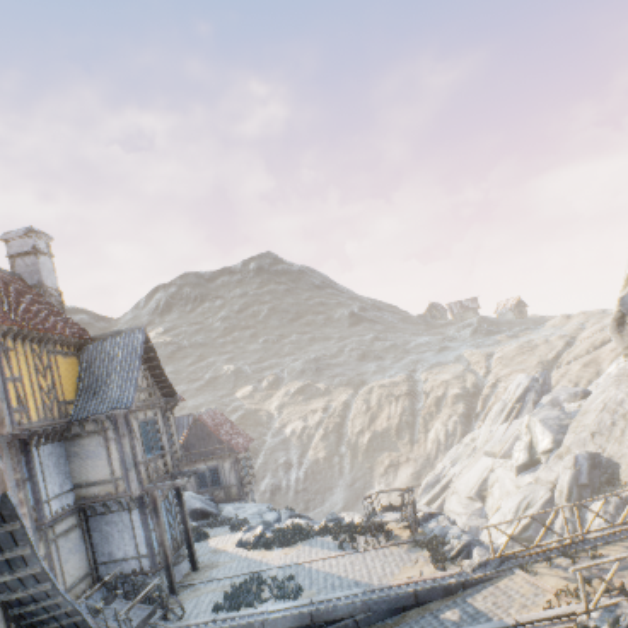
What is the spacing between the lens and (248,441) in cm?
3895

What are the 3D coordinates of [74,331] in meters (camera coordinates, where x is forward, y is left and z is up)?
(19.94, 8.80, -0.82)

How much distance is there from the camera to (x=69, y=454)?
18.6m

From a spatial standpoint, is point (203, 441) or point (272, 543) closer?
point (272, 543)

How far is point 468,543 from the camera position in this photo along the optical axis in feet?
57.1

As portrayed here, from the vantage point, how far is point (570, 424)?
41.4 m

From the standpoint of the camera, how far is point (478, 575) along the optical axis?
15204 millimetres

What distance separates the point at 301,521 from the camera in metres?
24.4

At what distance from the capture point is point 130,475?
18.4 meters

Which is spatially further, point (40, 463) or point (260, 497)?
point (260, 497)

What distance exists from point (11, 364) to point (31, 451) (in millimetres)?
2941

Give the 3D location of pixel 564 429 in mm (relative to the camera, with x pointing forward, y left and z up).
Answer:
(41134, -19040, -9089)

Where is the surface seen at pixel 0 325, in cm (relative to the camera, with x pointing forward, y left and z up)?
(1499, 864, -42)

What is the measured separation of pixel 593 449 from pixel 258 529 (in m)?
25.2

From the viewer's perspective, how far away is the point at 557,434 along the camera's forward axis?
40695mm

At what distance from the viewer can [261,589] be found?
17277 mm

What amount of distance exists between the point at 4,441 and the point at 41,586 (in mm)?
10240

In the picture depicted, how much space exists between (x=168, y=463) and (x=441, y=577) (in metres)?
11.7

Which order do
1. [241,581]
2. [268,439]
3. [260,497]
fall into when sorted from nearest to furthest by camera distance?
[241,581] < [260,497] < [268,439]

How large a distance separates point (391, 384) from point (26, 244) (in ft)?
195

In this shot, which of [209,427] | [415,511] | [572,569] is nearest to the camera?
[572,569]

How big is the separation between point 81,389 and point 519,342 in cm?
7237

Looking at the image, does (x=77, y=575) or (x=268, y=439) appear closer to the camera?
(x=77, y=575)
